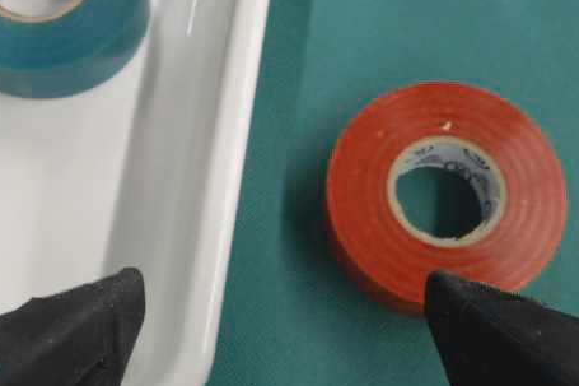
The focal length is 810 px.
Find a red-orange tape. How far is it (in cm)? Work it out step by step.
Position in the image: (449, 126)
Edges: (329, 221), (560, 164)
Apparent size = sqrt((560 - 329)**2 + (221 - 164)**2) = 238 px
Real size ~ 7.5 cm
Depth = focal length * real size / apparent size = 810 * 7.5 / 238 = 25.5 cm
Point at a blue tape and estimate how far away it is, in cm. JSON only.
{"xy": [54, 57], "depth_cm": 25.3}
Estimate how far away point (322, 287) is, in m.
0.256
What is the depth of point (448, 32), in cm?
28.5
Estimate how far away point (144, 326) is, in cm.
23.8
